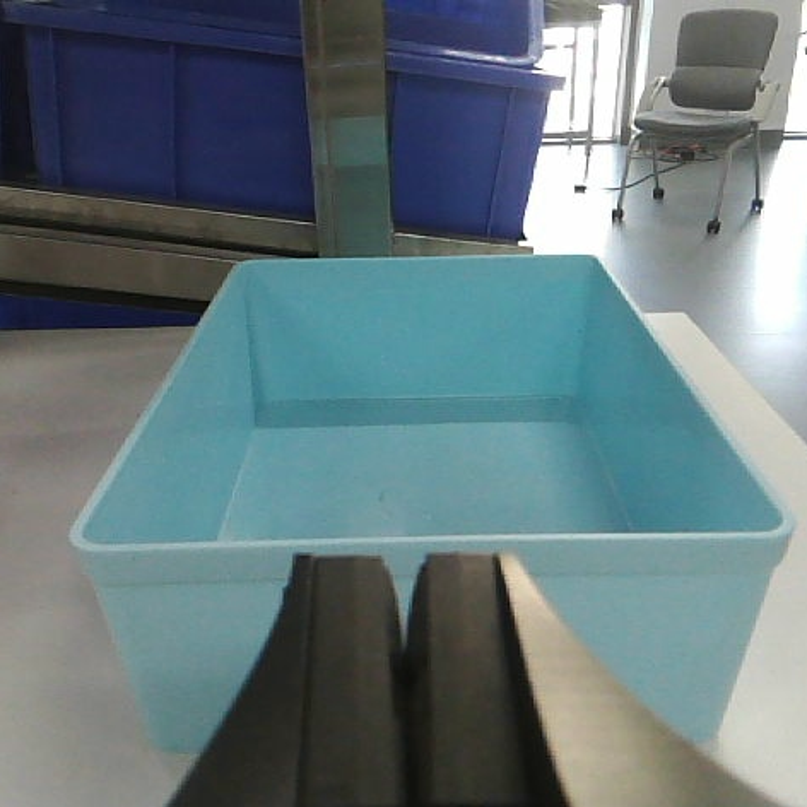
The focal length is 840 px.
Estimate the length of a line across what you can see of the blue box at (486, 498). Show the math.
Real size: about 24.1 cm
Edge pixels: (85, 508), (769, 492)
Apparent size = sqrt((769 - 85)^2 + (508 - 492)^2) = 684 px
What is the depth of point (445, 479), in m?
0.50
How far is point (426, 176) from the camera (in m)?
0.78
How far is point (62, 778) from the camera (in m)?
0.32
